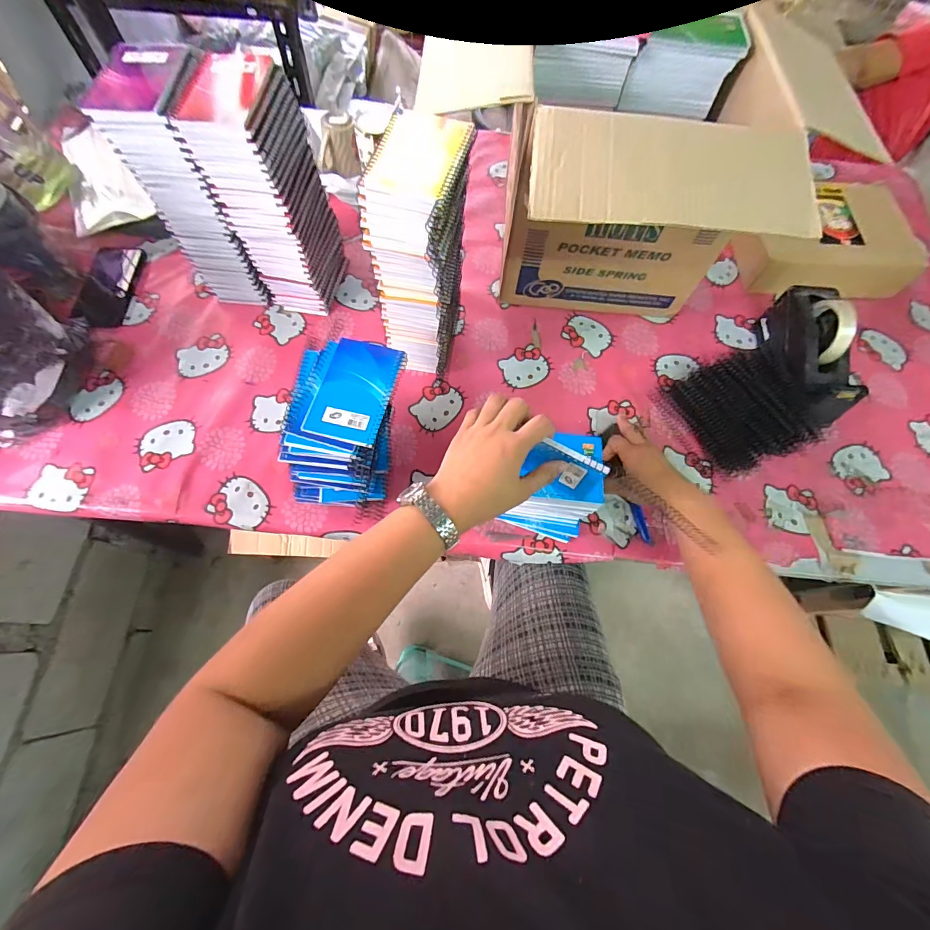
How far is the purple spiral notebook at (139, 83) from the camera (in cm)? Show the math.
Opposite edges: (79, 105), (200, 52)
Physical size ~ 15.3 cm
Apparent size = sqrt((200 - 79)**2 + (105 - 52)**2) = 132 px
Focal length ~ 420 px
Distance = focal length * physical size / apparent size = 420 * 15.3 / 132 = 48.7 cm
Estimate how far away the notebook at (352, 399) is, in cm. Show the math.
Opposite edges: (367, 342), (337, 441)
Physical size ~ 12.1 cm
Apparent size = sqrt((367 - 337)**2 + (441 - 342)**2) = 103 px
Distance = focal length * physical size / apparent size = 420 * 12.1 / 103 = 49.3 cm
